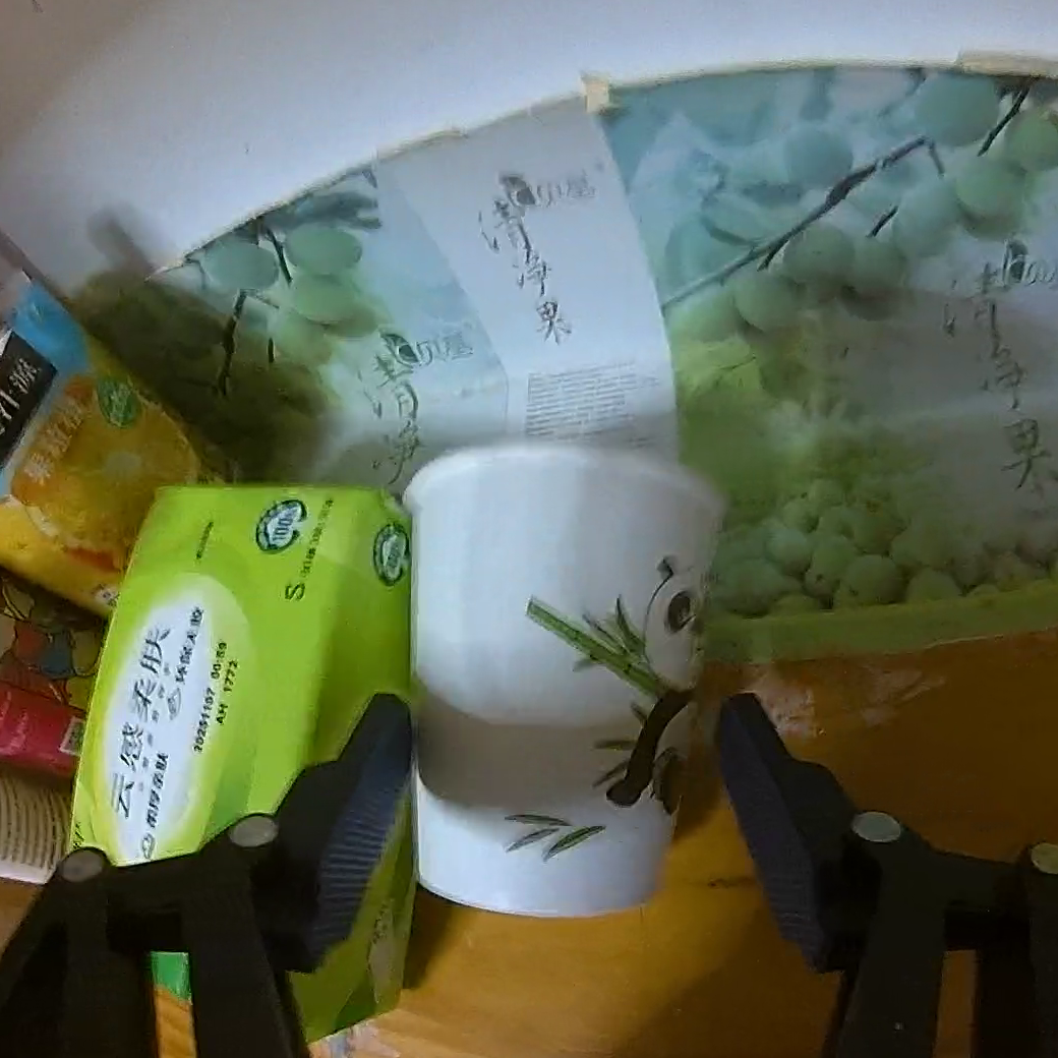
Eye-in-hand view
- Scanning the image column by column from right to left, which do you reach first, the green tissue pack located at (260, 621) or the white cup located at (560, 579)?
- the white cup
- Which has fewer pixel columns between it and the image's right edge: the green tissue pack located at (260, 621) or the white cup located at (560, 579)?
- the white cup
